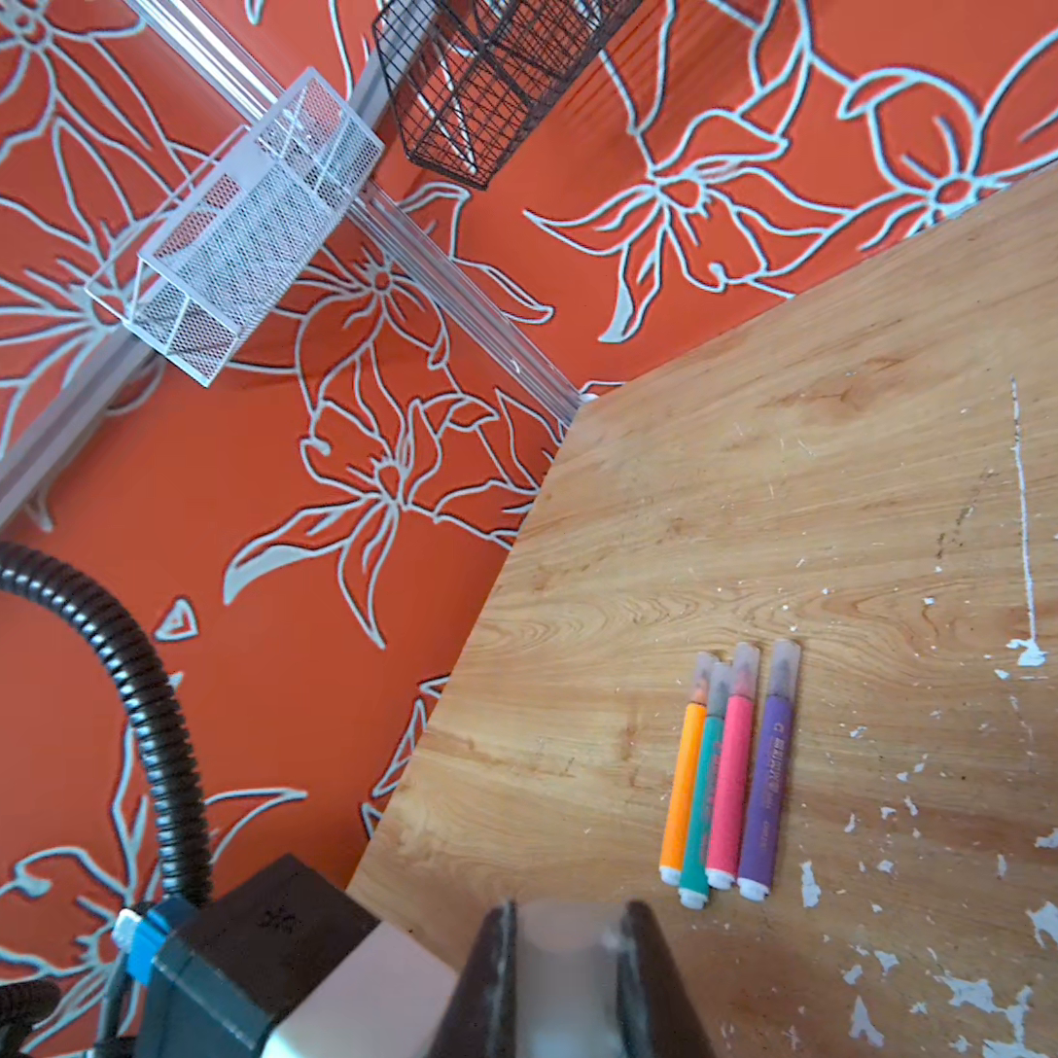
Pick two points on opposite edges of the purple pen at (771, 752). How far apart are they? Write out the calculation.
True size ≈ 13.4 cm
Edge pixels: (752, 899), (787, 640)
Size in the image = sqrt((787 - 752)^2 + (899 - 640)^2) = 261 px
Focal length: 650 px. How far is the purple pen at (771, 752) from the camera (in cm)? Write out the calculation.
Depth = focal length * true size / size in the image = 650 * 13.4 / 261 = 33.4 cm
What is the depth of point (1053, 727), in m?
0.269
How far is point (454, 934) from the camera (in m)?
0.484
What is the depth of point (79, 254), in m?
0.612
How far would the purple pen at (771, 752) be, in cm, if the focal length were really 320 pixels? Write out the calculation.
Depth = focal length * true size / size in the image = 320 * 13.4 / 261 = 16.4 cm
